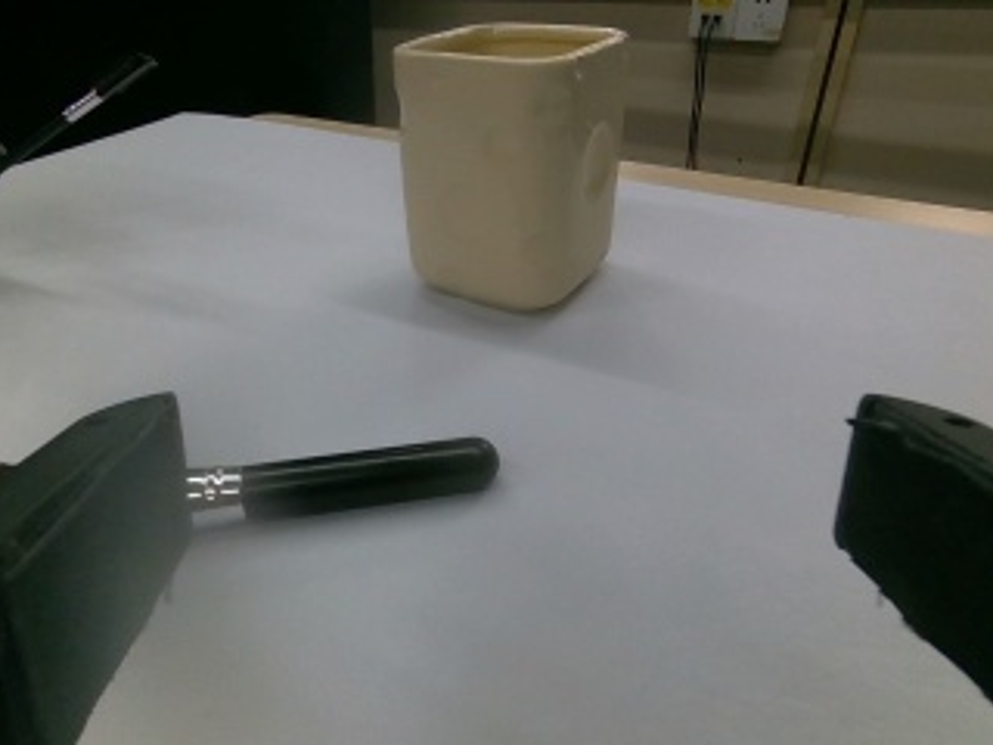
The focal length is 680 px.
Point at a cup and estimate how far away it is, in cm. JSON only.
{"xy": [513, 159], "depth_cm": 26.1}
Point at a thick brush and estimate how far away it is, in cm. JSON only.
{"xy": [355, 473], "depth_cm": 20.7}
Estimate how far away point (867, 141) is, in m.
1.290
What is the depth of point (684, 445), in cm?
22.9
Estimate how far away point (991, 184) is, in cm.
121.8
